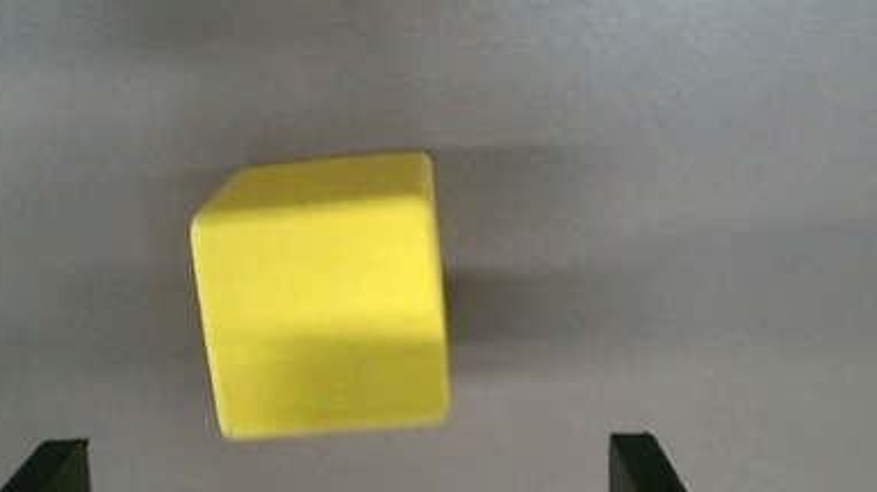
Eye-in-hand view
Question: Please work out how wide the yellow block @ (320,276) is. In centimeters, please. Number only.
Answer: 5.0

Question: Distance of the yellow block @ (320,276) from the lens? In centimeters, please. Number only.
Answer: 18.4

